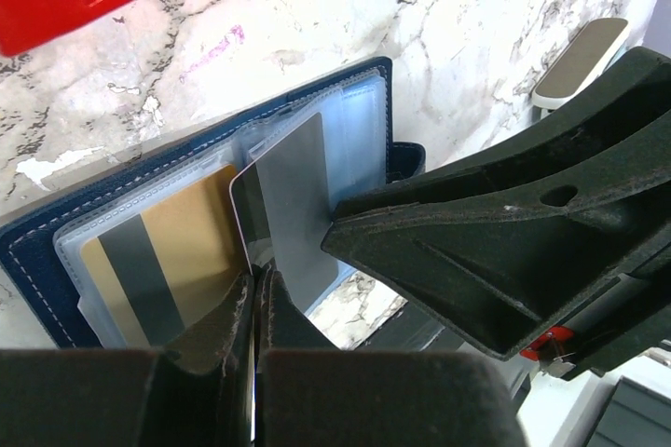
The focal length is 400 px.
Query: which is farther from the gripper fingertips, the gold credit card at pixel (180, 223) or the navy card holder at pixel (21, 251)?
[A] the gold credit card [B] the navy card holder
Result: [B] the navy card holder
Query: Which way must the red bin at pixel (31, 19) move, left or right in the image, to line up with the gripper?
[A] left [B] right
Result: [B] right
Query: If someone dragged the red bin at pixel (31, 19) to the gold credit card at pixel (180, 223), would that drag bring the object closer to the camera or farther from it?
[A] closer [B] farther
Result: [B] farther
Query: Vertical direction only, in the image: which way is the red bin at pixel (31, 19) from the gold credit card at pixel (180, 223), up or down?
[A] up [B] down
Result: [A] up
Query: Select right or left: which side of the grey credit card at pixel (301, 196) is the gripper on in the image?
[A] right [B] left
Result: [B] left
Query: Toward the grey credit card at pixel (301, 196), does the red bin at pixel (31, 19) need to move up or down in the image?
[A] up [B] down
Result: [B] down
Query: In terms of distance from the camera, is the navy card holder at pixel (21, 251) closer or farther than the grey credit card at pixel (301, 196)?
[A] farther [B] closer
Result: [B] closer
